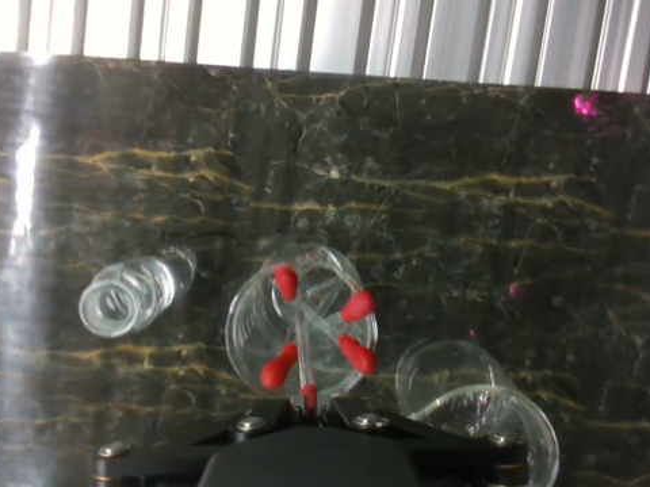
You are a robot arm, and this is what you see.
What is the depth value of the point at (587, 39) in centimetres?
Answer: 42.4 centimeters
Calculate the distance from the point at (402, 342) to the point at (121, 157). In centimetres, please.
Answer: 24.5 centimeters
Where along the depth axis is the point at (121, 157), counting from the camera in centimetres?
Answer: 43.8 centimeters
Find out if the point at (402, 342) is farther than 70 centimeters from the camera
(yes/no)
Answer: No
